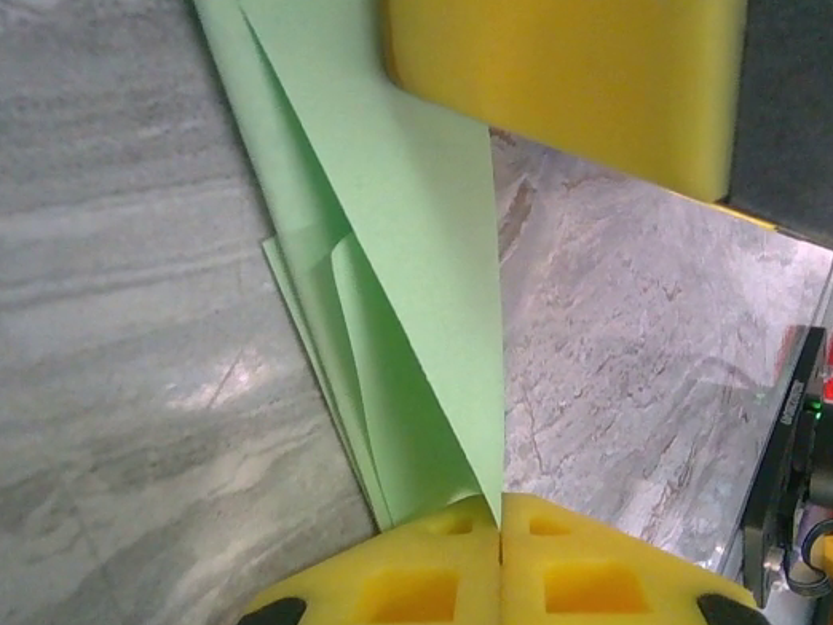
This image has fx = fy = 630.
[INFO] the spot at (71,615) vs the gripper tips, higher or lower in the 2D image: lower
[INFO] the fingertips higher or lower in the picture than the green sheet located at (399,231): lower
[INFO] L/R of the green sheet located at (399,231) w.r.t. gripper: left
